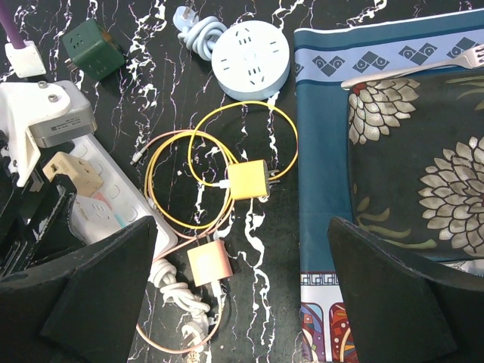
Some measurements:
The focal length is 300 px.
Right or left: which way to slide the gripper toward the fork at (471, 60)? Right
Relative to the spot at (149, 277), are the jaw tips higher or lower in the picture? Higher
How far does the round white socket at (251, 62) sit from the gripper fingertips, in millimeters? 283 millimeters
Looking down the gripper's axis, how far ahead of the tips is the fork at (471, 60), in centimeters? 24 centimeters
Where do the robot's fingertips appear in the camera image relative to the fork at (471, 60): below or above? Below
